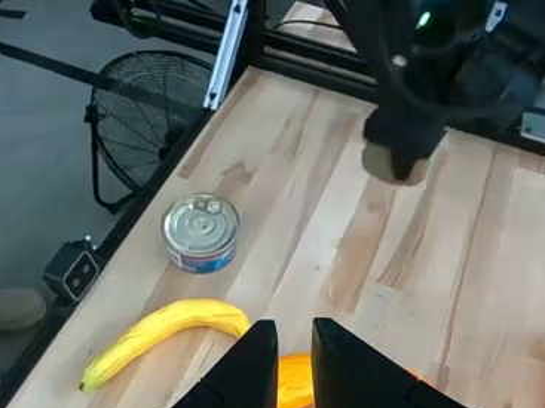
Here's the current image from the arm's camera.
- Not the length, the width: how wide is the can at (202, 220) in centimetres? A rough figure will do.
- 8 cm.
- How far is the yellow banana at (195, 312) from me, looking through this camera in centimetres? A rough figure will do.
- 48 cm.
